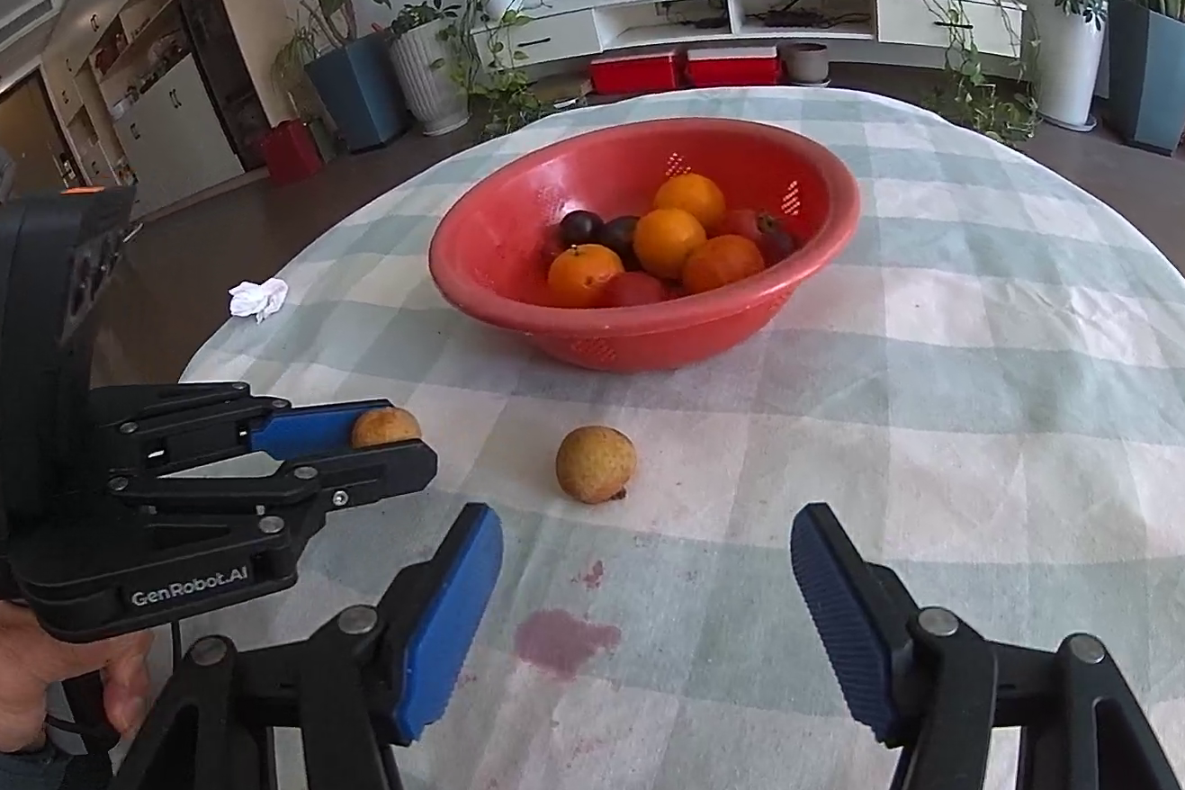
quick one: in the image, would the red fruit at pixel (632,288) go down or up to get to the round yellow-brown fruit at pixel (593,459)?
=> down
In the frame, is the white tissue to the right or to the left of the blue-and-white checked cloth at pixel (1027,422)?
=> left
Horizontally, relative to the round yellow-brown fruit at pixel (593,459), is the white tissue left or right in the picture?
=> left
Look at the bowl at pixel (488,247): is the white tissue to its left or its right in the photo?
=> left
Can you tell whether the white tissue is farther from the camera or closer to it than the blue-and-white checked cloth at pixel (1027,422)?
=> farther
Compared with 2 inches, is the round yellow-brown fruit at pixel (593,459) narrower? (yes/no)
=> Yes
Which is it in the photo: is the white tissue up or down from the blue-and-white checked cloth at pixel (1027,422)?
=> up
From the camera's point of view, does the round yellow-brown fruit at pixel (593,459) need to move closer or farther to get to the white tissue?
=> farther
